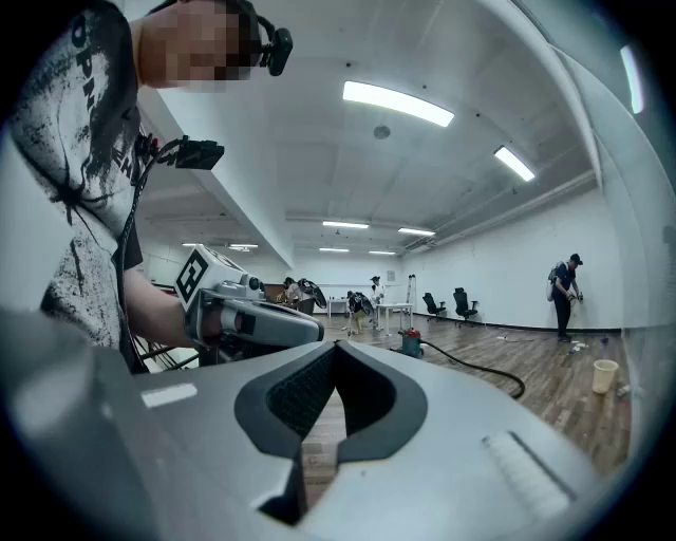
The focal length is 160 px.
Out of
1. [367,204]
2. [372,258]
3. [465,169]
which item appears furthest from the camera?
[372,258]

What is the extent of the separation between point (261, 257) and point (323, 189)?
4047 mm

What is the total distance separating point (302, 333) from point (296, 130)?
10.582ft

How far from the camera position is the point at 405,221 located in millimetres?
4827

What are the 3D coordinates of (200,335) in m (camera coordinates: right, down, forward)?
(-0.157, 0.080, 0.142)

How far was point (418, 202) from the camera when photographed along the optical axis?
3915 mm

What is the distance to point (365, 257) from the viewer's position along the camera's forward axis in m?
6.671

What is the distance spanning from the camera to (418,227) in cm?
504.6

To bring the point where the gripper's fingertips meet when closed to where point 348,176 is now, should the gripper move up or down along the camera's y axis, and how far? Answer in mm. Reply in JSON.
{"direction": "up", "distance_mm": 2031}

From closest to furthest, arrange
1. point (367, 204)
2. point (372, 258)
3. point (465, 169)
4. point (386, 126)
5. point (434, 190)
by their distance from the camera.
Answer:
point (386, 126) < point (465, 169) < point (434, 190) < point (367, 204) < point (372, 258)

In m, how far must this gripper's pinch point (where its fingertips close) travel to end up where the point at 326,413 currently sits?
1.801

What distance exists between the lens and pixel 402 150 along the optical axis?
251.7 centimetres

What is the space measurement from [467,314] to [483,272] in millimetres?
1356

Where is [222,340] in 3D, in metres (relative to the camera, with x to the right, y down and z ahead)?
(-0.137, 0.090, 0.158)

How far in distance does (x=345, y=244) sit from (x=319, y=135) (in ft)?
14.104

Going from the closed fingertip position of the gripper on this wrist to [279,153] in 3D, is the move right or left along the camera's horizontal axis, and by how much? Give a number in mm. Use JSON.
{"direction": "left", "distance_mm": 1134}

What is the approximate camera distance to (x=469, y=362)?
2088mm

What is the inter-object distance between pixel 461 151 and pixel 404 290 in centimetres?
542.2

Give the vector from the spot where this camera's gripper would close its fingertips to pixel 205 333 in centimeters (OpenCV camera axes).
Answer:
(-14.7, 2.6, 4.2)

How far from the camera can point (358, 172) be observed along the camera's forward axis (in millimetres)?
3181

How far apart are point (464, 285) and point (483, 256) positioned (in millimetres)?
1166

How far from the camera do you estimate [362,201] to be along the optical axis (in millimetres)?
4113

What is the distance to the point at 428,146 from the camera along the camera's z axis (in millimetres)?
2313

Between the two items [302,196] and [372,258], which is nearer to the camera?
[302,196]

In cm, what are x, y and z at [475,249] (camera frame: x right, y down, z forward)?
(431.9, -49.3, 409.7)

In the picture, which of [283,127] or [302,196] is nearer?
[283,127]

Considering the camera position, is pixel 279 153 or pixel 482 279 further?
pixel 482 279
